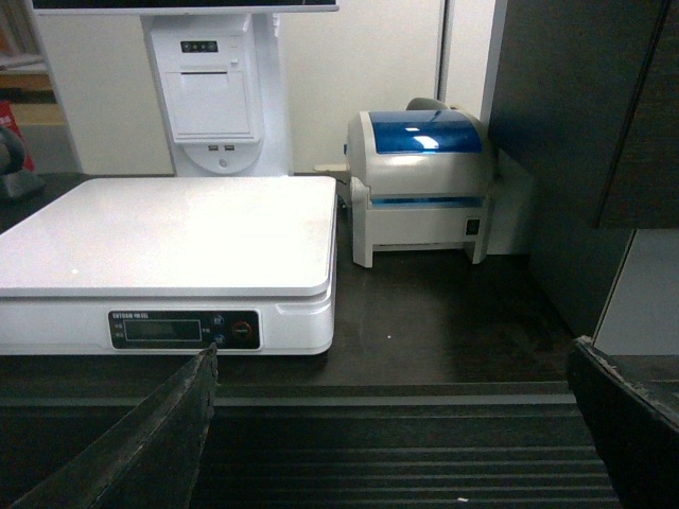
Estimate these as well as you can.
Of the white terminal post at pixel (215, 91) and the white-and-blue printer at pixel (423, 186), nearest the camera position is the white-and-blue printer.
Straight-line distance, the white-and-blue printer at pixel (423, 186) to the white terminal post at pixel (215, 91): 0.312m.
The z-distance from the camera to the dark cabinet wall at pixel (594, 127) is 0.285m.
From the lens, the point at (514, 132) is about 0.440m away.
